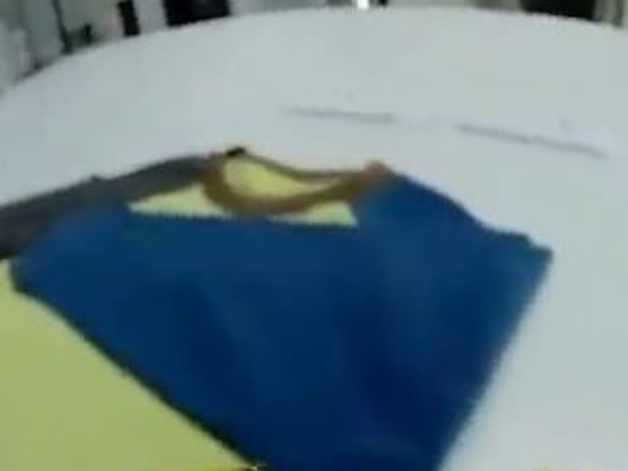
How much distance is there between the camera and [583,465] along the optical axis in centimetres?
11.9

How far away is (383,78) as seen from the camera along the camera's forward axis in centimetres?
46.1

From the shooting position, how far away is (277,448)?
146 millimetres

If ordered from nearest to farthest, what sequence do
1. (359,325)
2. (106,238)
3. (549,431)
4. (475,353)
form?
(549,431), (475,353), (359,325), (106,238)

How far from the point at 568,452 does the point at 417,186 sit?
178 millimetres

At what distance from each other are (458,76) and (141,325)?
1.300 feet

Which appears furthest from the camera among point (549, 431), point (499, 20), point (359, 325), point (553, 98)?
point (499, 20)

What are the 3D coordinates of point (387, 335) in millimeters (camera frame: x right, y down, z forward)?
(29, 40, 178)

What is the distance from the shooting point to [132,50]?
1.061m

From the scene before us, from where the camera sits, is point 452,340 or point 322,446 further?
point 452,340

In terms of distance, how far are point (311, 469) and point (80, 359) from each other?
13.2 cm

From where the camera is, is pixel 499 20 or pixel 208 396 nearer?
pixel 208 396

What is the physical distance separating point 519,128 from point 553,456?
0.269 m

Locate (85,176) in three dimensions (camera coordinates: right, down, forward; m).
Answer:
(-0.221, -0.059, 0.396)

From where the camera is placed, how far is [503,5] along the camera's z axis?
2345 mm

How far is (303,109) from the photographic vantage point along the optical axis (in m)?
0.419

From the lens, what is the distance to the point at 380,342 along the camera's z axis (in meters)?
0.175

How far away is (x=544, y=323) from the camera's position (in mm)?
173

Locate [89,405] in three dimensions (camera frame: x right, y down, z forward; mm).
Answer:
(-103, 73, 177)

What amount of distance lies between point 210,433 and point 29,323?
0.491 ft

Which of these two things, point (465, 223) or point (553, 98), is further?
point (553, 98)

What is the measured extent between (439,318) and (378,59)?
1.445ft

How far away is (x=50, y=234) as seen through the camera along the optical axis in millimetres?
298
